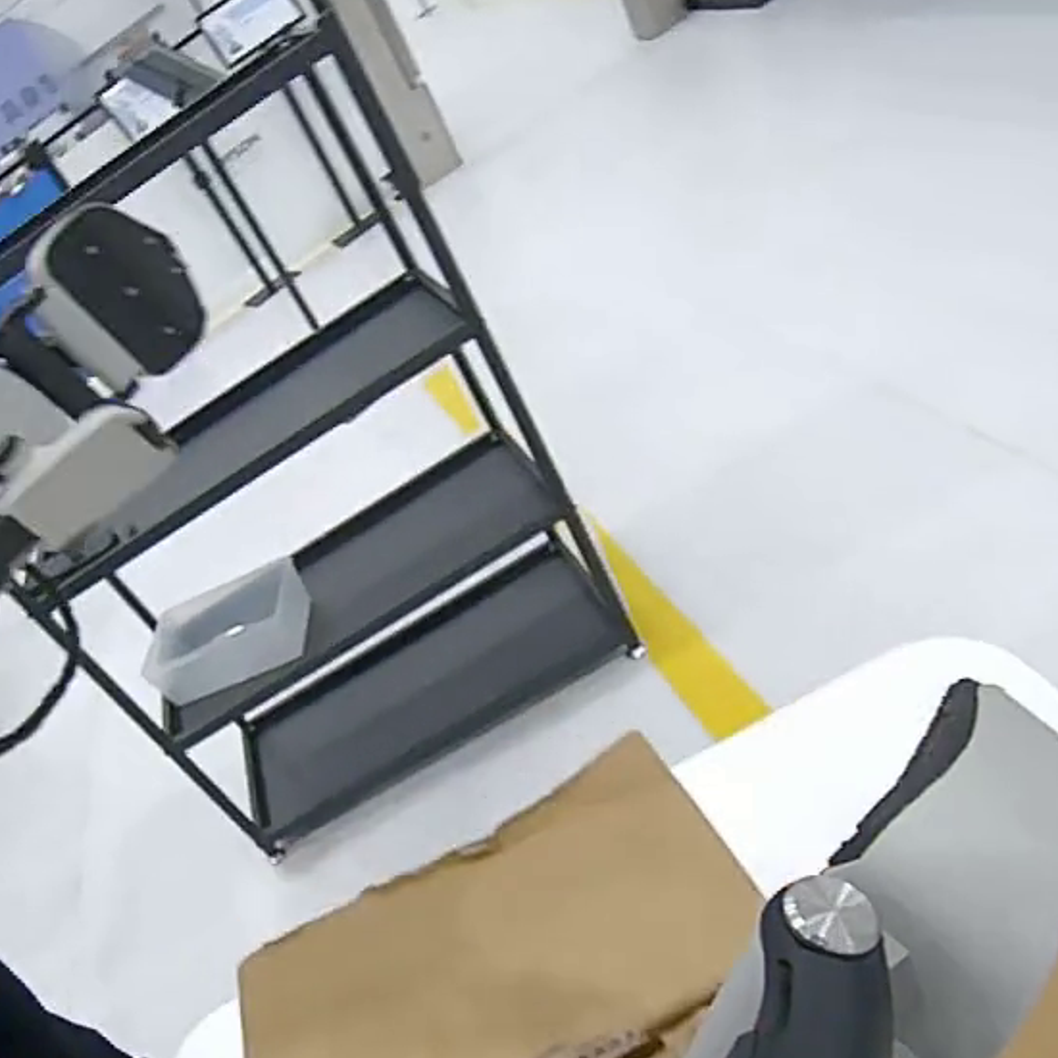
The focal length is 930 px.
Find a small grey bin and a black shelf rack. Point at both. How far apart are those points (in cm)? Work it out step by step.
Small grey bin: at (229, 622), depth ~ 164.9 cm
Black shelf rack: at (362, 528), depth ~ 169.9 cm
Offset in the image plane ~ 28.9 cm
Depth offset = 169.9 - 164.9 = 5.0 cm
Straight-line distance = sqrt(offset in the image plane**2 + depth offset**2) = sqrt(28.9**2 + 5.0**2) = 29.3 cm
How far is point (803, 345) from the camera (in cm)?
200.9
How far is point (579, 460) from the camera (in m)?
2.150
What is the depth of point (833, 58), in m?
3.042
